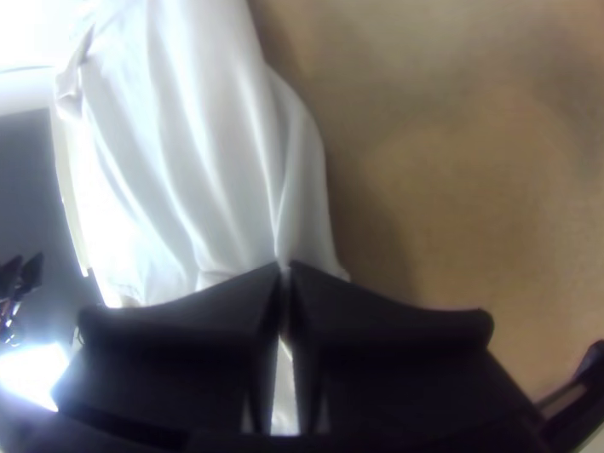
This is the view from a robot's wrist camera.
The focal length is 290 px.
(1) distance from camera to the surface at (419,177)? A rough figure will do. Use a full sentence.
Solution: From where the picture was taken, the surface at (419,177) is about 10 cm away.
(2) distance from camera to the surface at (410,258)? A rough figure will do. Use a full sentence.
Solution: From where the picture was taken, the surface at (410,258) is about 11 cm away.
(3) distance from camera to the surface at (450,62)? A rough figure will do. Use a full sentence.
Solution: From where the picture was taken, the surface at (450,62) is about 8 cm away.
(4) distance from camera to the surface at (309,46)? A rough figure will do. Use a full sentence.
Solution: From where the picture was taken, the surface at (309,46) is about 11 cm away.
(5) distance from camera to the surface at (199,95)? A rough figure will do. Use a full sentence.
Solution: From where the picture was taken, the surface at (199,95) is about 14 cm away.
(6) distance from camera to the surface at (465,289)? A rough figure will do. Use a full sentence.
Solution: From where the picture was taken, the surface at (465,289) is about 10 cm away.
